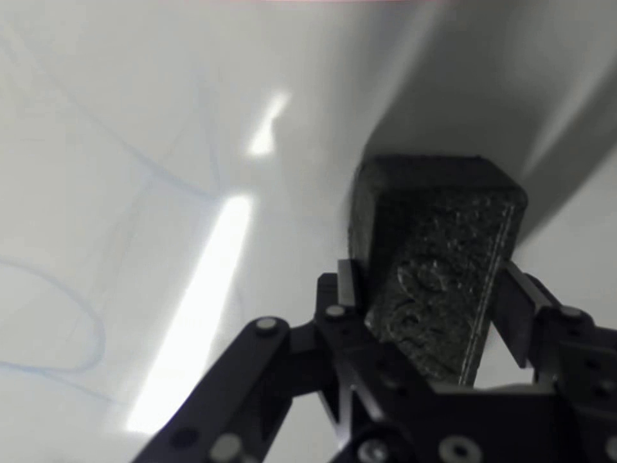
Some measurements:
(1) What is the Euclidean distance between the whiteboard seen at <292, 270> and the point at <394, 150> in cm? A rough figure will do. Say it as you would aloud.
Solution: six centimetres
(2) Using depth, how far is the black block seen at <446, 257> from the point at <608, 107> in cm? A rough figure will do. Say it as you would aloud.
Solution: eight centimetres
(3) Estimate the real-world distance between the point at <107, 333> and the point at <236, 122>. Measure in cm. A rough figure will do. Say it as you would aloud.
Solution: eleven centimetres
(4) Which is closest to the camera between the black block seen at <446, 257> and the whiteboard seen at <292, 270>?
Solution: the black block
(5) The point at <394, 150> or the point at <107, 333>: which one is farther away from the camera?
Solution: the point at <107, 333>
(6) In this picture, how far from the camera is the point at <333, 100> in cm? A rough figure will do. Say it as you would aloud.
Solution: fourteen centimetres
